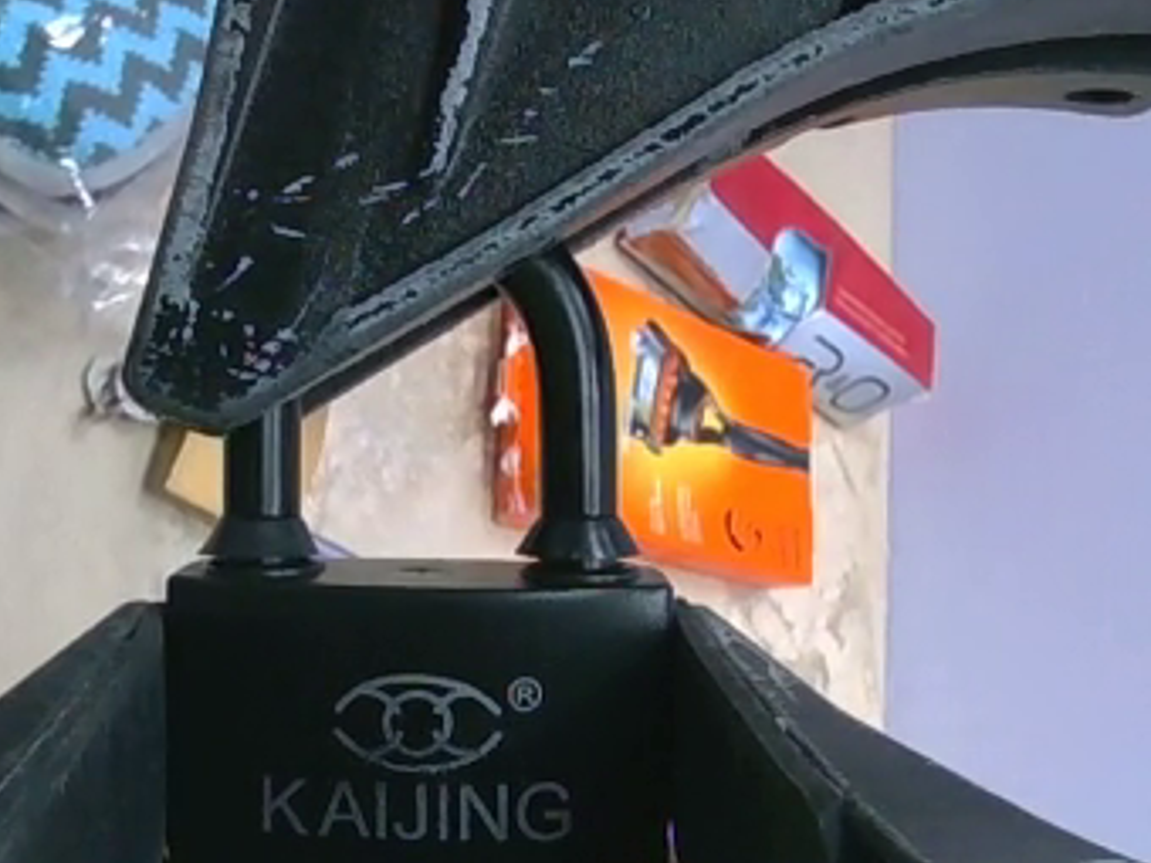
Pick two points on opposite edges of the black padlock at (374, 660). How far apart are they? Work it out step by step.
Actual size ≈ 5.0 cm
Opposite edges: (168, 666), (669, 653)
Apparent size = √((669 − 168)² + (666 − 653)²) = 501 px
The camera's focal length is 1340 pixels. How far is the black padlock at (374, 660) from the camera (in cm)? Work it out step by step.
Distance from the camera = focal length × actual size / apparent size = 1340 × 5.0 / 501 = 13.4 cm
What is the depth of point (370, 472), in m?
0.449
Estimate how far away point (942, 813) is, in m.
0.086
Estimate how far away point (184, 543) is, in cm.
39.6
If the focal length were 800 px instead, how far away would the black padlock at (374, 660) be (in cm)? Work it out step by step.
Distance from the camera = focal length × actual size / apparent size = 800 × 5.0 / 501 = 8.0 cm
